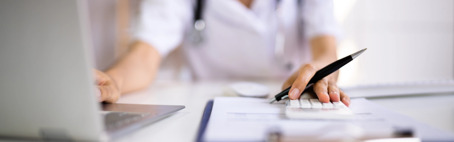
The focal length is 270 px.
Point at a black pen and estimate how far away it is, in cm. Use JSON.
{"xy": [320, 74], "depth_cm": 35.6}
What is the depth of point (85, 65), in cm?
19.8
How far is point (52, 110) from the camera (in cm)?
21.1
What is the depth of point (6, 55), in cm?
21.2
